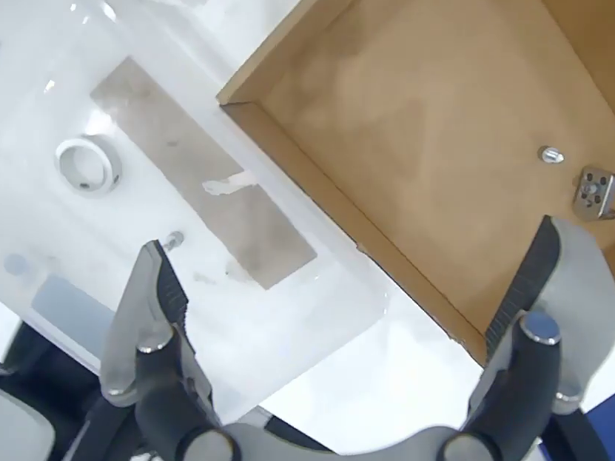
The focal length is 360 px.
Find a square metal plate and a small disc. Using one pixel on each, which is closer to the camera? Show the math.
Square metal plate: at (597, 193), depth: about 27.9 cm
Small disc: at (14, 265), depth: about 23.9 cm
Compare the depths: 23.9 < 27.9
Answer: small disc
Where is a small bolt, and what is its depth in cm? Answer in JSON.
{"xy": [553, 155], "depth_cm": 28.1}
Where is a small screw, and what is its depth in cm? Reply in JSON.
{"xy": [173, 237], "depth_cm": 30.9}
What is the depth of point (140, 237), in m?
0.31
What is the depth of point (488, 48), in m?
0.26
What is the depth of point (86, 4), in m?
0.24
